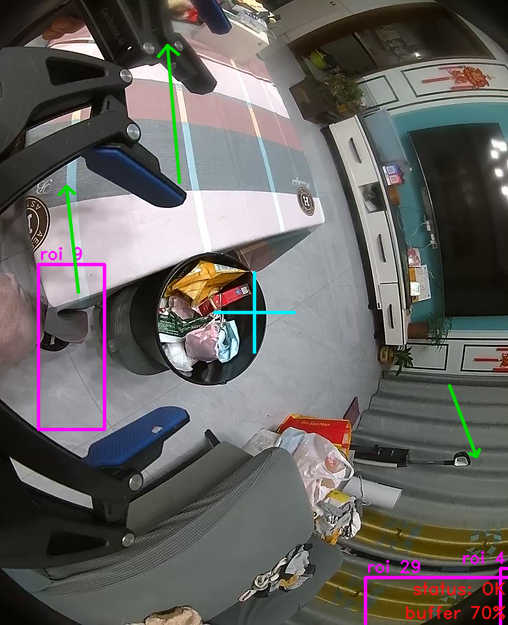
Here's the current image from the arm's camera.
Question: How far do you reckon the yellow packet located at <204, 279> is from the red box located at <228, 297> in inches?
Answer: About 2.6 in.

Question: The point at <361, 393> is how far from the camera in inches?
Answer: About 77.9 in.

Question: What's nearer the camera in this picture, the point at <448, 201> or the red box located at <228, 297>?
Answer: The red box located at <228, 297>.

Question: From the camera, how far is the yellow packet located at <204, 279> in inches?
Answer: About 15.1 in.

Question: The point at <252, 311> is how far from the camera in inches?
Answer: About 18.9 in.

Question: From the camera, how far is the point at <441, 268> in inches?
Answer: About 63.9 in.

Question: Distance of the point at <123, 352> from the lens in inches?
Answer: About 17.0 in.

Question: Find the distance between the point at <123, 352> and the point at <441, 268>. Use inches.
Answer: About 90.1 in.

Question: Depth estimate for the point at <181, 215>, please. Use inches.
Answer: About 13.8 in.

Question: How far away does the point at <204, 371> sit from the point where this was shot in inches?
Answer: About 17.1 in.

